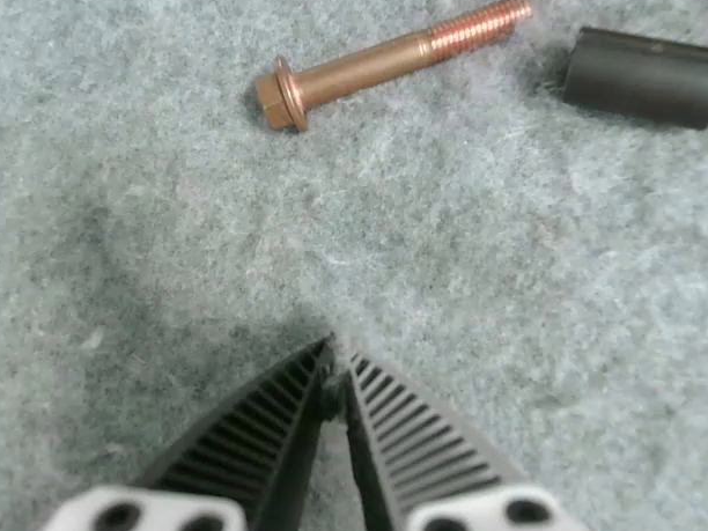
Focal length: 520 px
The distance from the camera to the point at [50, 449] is six inches.
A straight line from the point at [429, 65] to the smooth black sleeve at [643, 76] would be two inches long.
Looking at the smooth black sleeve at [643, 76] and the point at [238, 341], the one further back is the point at [238, 341].
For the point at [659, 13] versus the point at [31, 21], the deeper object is the point at [31, 21].
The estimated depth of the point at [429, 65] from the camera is five inches.
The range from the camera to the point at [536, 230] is five inches.
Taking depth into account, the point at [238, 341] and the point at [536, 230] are three inches apart.
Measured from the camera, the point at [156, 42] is six inches away.
